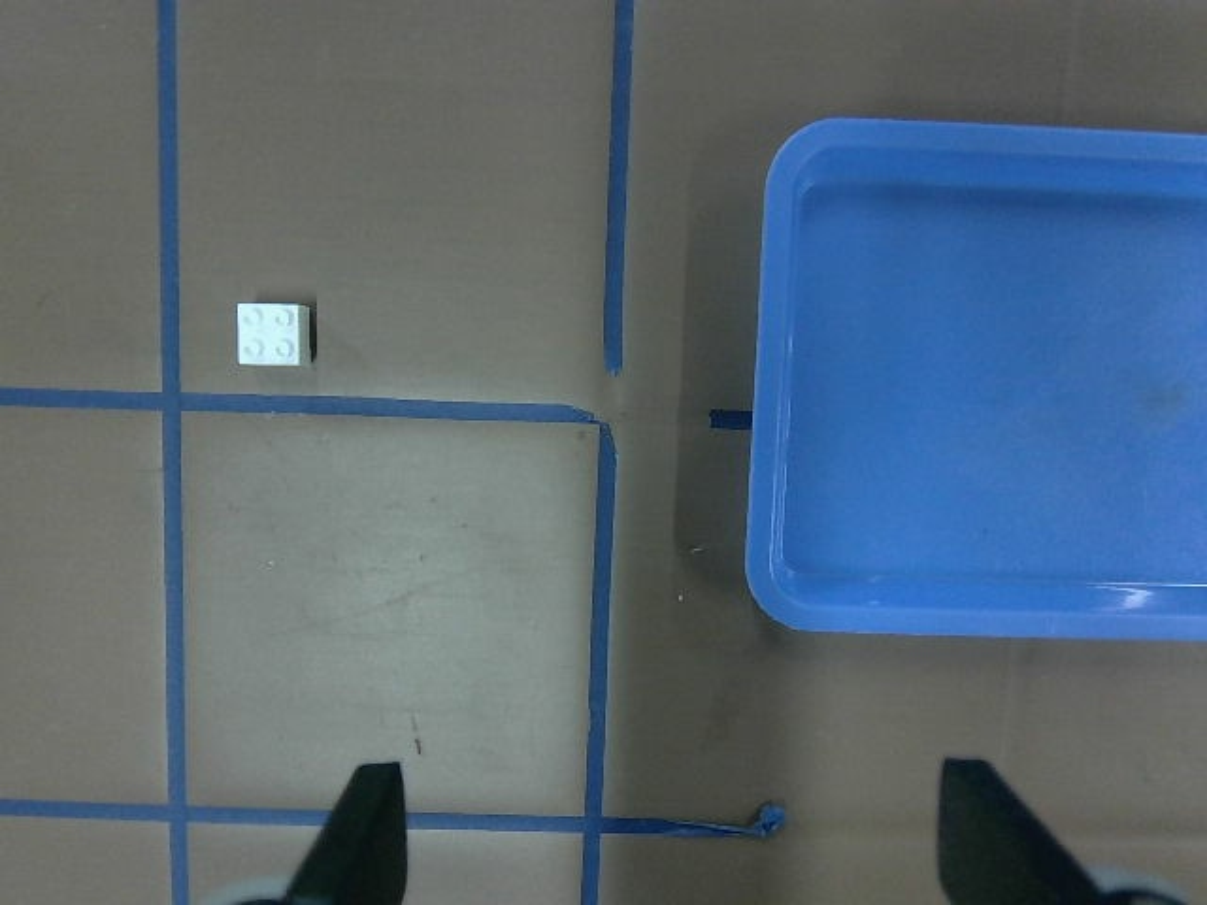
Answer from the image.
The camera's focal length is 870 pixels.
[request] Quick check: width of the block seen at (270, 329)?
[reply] 3.6 centimeters.
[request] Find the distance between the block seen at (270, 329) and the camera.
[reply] 46.2 centimeters.
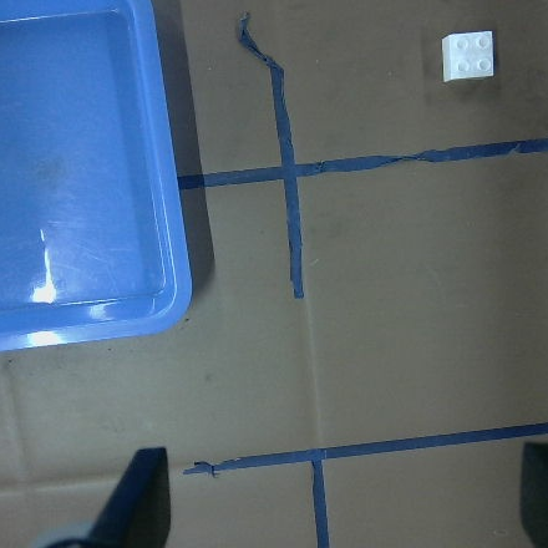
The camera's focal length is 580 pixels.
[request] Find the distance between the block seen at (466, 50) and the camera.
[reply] 41.9 centimeters.
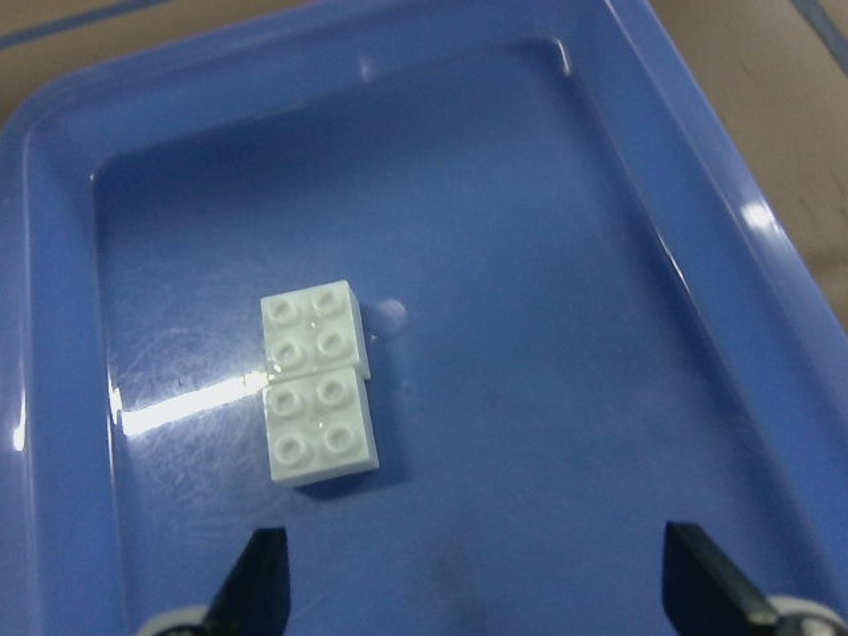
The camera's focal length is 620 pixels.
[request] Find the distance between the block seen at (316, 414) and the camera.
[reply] 20.4 centimeters.
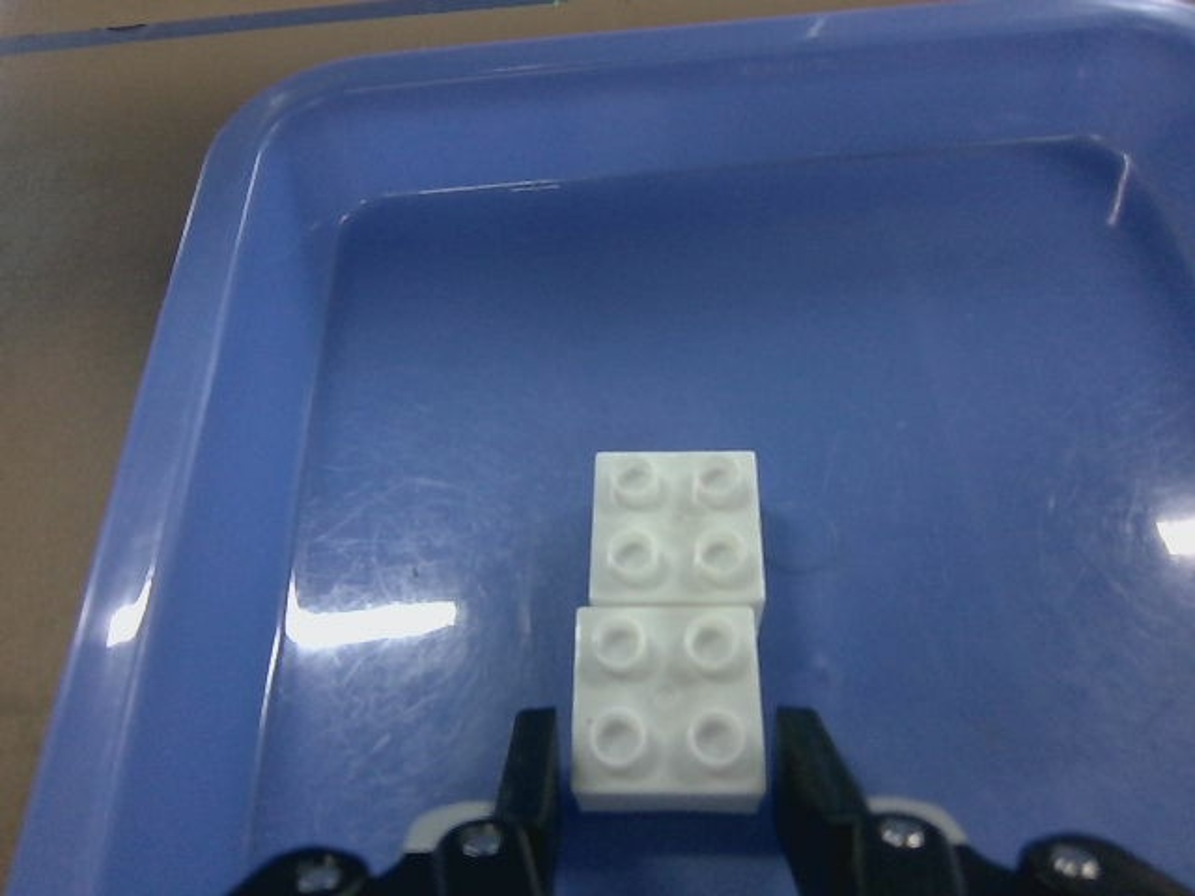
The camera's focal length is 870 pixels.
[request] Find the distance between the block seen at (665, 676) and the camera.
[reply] 15.0 centimeters.
